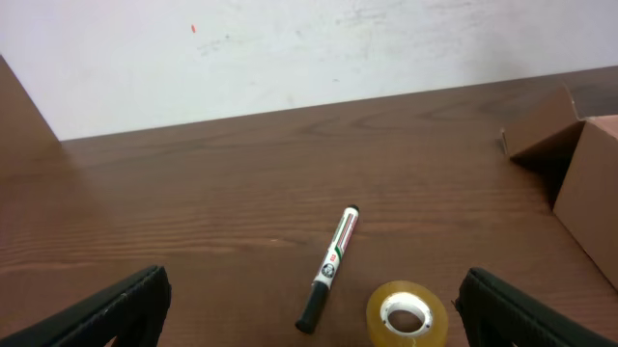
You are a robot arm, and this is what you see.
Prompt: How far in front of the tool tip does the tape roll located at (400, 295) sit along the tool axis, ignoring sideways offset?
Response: Around 98 mm

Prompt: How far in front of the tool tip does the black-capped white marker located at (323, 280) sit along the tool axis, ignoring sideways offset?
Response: Around 124 mm

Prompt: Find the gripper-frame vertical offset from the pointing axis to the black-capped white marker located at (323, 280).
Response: Down: 122 mm

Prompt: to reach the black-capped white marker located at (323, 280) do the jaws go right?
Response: Yes

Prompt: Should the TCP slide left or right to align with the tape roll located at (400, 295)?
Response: Right

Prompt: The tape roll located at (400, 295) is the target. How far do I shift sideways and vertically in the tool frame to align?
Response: Right: 67 mm, down: 111 mm

